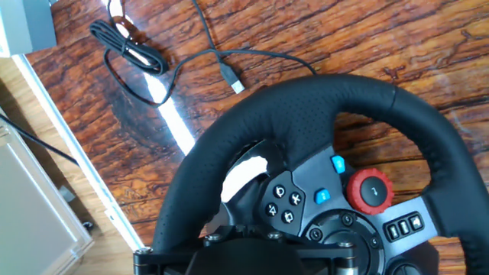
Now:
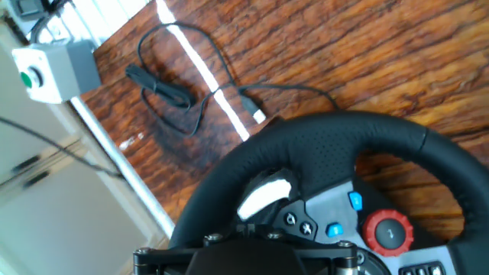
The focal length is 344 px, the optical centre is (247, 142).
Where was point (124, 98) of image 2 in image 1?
[82, 61]
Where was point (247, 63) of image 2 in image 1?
[230, 28]
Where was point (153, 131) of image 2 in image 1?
[113, 100]
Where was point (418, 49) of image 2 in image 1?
[404, 22]
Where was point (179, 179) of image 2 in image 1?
[136, 157]
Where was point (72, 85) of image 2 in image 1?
[25, 40]
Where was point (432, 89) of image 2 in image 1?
[412, 64]
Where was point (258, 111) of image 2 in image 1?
[237, 81]
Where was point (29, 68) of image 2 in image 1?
out of view
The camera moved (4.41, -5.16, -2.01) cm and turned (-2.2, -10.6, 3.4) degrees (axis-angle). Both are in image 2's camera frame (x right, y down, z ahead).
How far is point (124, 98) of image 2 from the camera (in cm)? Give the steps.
Match in image 1: (82, 61)
Lens distortion: small
Without the rotation = (82, 61) rotated by (2.2, 10.6, -3.4) degrees = (149, 60)
Parallax in y = 60 - 98 = -38 px
Pixels from centre = 60 - 142 = -82 px
Depth = (focal length * move down - pixels from centre * move ahead) / parallax = (344 * (-5.16) - (-82) * (-2.01)) / (-38) = (-1775.04 - 164.82) / (-38) = -1939.86 / (-38) = 51.0 cm
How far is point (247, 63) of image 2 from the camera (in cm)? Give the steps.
Match in image 1: (230, 28)
Lens distortion: small
Without the rotation = (230, 28) rotated by (2.2, 10.6, -3.4) degrees = (287, 12)
Parallax in y = 12 - 63 = -51 px
Pixels from centre = 12 - 142 = -130 px
Depth = (focal length * move down - pixels from centre * move ahead) / parallax = (344 * (-5.16) - (-130) * (-2.01)) / (-51) = (-1775.04 - 261.3) / (-51) = -2036.34 / (-51) = 39.9 cm
